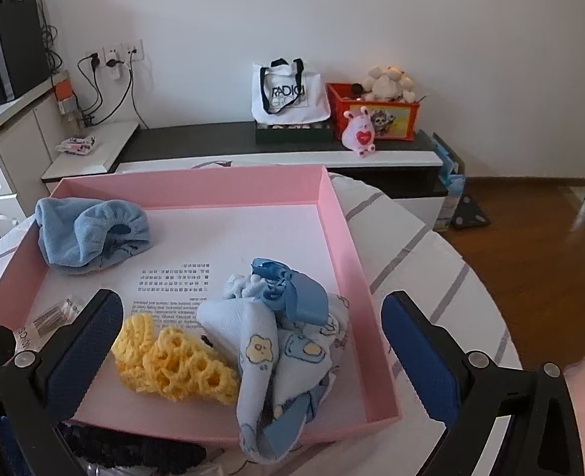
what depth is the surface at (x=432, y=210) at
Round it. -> Roughly 123 centimetres.
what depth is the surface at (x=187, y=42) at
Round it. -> Roughly 97 centimetres.
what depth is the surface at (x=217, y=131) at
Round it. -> Roughly 117 centimetres.
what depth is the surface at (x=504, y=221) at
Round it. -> Roughly 153 centimetres.
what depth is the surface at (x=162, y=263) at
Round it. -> Roughly 26 centimetres.
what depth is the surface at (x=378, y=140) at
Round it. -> Roughly 115 centimetres.
